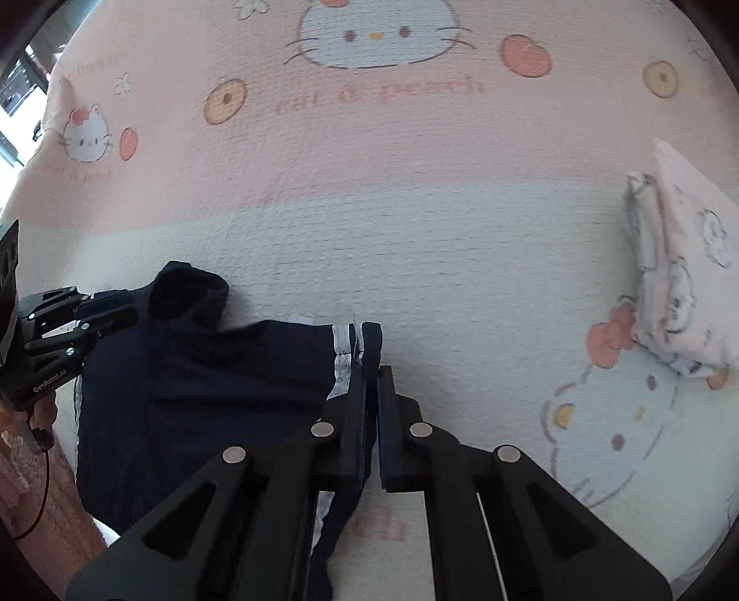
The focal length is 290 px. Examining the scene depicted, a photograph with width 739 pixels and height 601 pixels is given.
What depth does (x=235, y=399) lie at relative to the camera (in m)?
0.136

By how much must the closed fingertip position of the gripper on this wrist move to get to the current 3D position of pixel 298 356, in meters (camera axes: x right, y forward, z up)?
(-0.037, 0.010, 0.012)

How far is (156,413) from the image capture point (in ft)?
0.448

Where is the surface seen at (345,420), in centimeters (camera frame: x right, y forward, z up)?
(-0.8, 8.8, -3.7)

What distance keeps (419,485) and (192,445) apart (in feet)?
0.451

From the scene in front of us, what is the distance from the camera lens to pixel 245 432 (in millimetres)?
130

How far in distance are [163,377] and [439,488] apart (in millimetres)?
170

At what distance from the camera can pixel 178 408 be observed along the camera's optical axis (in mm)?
138

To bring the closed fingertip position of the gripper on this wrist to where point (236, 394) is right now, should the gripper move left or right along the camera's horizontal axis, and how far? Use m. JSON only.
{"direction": "left", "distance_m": 0.072}

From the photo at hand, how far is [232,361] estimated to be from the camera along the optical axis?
0.145 metres

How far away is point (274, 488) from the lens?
58 mm

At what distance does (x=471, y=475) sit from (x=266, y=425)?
0.106 metres

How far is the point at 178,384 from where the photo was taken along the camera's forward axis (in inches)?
5.56

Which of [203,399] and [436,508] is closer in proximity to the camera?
[436,508]

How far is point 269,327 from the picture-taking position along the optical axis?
0.146 meters

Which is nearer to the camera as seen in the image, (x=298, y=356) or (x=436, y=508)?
(x=436, y=508)

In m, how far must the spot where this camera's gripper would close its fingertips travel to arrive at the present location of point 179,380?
0.117

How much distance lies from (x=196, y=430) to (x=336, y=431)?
4.38 inches

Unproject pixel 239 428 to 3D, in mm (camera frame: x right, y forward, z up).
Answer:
(-69, 132, -65)

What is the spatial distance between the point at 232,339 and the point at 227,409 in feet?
0.131

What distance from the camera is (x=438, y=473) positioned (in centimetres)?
6.4

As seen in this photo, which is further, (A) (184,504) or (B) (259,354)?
(B) (259,354)

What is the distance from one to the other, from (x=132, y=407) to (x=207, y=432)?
0.066 meters

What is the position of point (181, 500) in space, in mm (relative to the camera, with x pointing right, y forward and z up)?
(-49, 50, -51)
